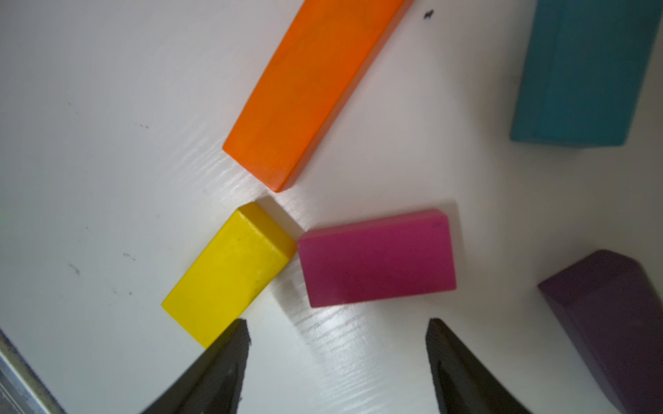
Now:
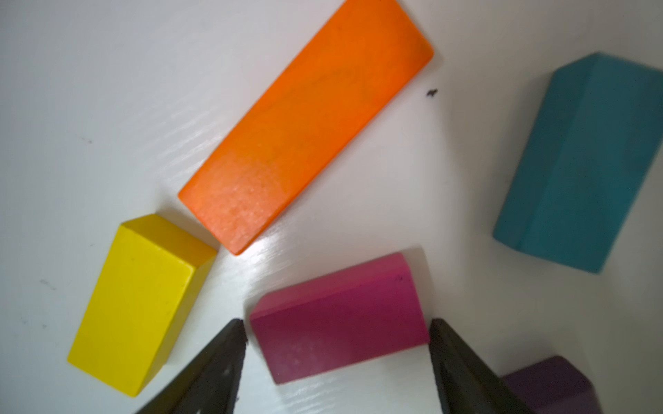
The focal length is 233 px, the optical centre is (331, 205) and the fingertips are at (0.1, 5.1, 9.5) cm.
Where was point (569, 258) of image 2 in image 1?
[590, 134]
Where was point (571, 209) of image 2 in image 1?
[583, 84]
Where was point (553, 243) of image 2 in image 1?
[570, 123]
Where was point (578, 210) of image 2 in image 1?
[591, 84]
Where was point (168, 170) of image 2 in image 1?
[211, 137]
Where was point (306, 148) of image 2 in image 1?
[322, 82]
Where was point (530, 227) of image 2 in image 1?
[544, 111]
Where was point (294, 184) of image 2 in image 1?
[317, 116]
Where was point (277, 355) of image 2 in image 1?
[315, 282]
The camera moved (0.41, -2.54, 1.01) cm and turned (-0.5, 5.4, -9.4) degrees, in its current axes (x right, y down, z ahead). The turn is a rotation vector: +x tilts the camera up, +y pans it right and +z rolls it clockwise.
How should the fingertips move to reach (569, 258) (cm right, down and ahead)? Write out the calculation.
Match in image 1: (590, 134)
Lens distortion: small, but non-square pixels can throw off triangulation
Depth by eye ≈ 7.8 cm
Right of the camera = (x - centre x) * depth / focal length = (569 - 331) * 7.8 / 233 = 8.0 cm
Down from the camera = (y - centre y) * depth / focal length = (258 - 205) * 7.8 / 233 = 1.8 cm
Offset = (right, down, depth) - fingertips = (8.0, 1.8, 7.8) - (0.1, 5.1, 9.5) = (7.9, -3.3, -1.7) cm
Between the fingers? no
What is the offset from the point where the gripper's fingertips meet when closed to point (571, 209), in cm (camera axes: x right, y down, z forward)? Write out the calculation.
Match in image 1: (583, 84)
Lens distortion: small, but non-square pixels can throw off triangulation
Depth by eye ≈ 7.5 cm
Right of the camera = (x - centre x) * depth / focal length = (571 - 331) * 7.5 / 233 = 7.7 cm
Down from the camera = (y - centre y) * depth / focal length = (209 - 205) * 7.5 / 233 = 0.1 cm
Offset = (right, down, depth) - fingertips = (7.7, 0.1, 7.5) - (0.1, 5.1, 9.5) = (7.6, -5.0, -2.0) cm
Between the fingers? no
